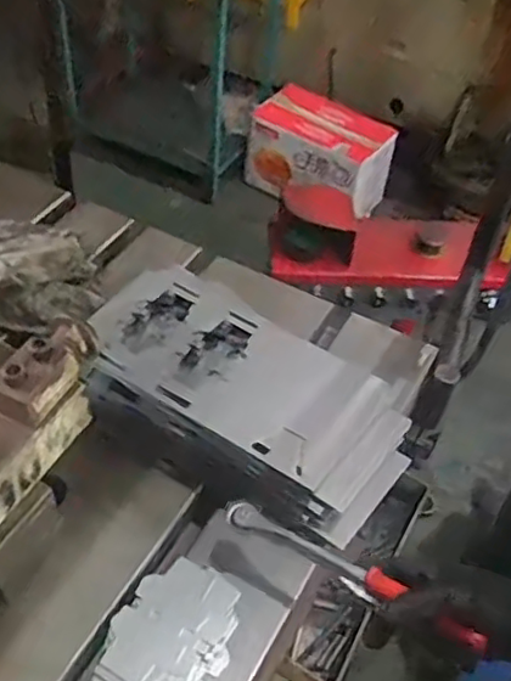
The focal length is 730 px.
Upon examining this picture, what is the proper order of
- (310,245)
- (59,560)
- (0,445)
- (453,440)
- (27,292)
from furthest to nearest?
(453,440) → (310,245) → (27,292) → (59,560) → (0,445)

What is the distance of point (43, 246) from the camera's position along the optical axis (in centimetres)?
81.7

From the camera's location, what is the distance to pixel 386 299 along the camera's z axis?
1331mm

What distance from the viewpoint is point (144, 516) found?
669 mm

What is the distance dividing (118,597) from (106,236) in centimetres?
51.8

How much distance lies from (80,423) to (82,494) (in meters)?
0.101

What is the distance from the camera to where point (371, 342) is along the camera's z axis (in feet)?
2.667

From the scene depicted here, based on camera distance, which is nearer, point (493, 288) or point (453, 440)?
point (493, 288)

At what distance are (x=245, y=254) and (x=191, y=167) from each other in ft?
1.500

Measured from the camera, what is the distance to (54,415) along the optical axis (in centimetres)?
57.0

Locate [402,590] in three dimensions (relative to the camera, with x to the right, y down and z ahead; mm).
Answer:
(105, 179, 510)

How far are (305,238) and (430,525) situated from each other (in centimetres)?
94.7

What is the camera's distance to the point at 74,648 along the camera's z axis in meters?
0.564

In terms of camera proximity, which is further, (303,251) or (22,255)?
(303,251)

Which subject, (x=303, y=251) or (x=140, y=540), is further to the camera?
(x=303, y=251)

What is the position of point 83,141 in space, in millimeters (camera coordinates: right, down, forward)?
(-647, -742, 2798)

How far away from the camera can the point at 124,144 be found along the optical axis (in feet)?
9.084

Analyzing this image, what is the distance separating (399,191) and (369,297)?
1.561 meters

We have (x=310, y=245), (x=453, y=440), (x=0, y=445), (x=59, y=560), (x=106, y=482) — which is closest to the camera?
(x=0, y=445)

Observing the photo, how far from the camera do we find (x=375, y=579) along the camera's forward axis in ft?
1.700

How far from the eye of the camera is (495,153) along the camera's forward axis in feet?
8.342

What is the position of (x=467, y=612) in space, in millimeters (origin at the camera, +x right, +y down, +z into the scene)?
(144, 184, 481)

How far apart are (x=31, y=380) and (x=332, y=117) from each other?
2382mm
